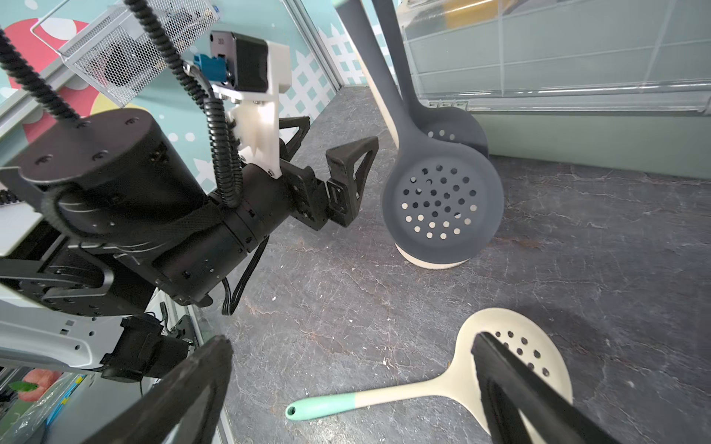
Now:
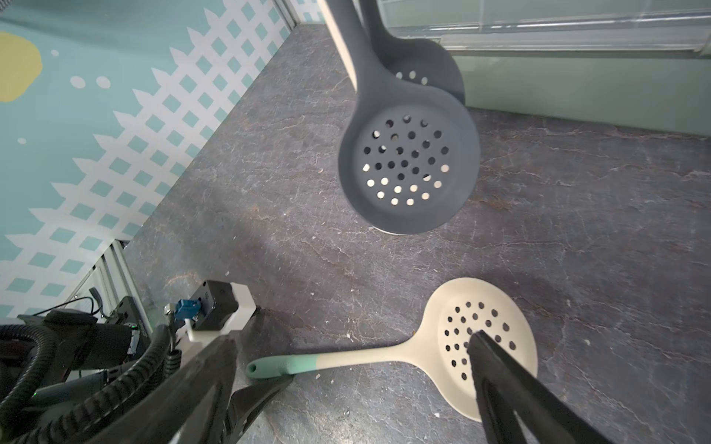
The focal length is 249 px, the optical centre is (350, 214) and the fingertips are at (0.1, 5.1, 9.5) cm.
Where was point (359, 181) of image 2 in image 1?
[399, 217]
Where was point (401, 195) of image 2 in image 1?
[435, 229]
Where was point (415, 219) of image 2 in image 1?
[448, 251]
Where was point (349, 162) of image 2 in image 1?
[390, 201]
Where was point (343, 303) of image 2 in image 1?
[379, 331]
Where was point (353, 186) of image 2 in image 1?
[394, 221]
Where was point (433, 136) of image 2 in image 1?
[462, 181]
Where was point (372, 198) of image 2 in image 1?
[410, 231]
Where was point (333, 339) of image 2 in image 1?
[370, 365]
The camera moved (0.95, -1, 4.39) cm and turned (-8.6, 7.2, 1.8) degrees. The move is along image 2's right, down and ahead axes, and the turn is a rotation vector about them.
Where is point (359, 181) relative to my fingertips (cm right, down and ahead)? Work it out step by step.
Same point in image 1: (399, 217)
Lens distortion: small
Without the rotation = (399, 217) rotated by (8.6, -7.2, -1.8) degrees = (367, 179)
Shift in x = 367 - 359 = 8 px, too small to triangulate
Estimated depth: about 20.2 cm
Right of the camera: about 0.8 cm
Down from the camera: about -2.5 cm
Offset = (right, down, depth) - fingertips = (0.8, -2.5, 20.2) - (0.1, 5.1, 9.5) = (0.7, -7.6, 10.7) cm
Between the fingers? no
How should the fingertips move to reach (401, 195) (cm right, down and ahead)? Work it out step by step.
Same point in image 1: (435, 229)
Lens distortion: small
Without the rotation = (435, 229) rotated by (8.6, -7.2, -1.8) degrees = (401, 190)
Shift in y = 190 - 195 = -5 px, too small to triangulate
Estimated depth: about 20.2 cm
Right of the camera = (x - centre x) * depth / focal length = (401 - 350) * 20.2 / 249 = 4.1 cm
Down from the camera = (y - centre y) * depth / focal length = (195 - 214) * 20.2 / 249 = -1.5 cm
Offset = (right, down, depth) - fingertips = (4.1, -1.5, 20.2) - (0.1, 5.1, 9.5) = (4.0, -6.6, 10.7) cm
Between the fingers? no
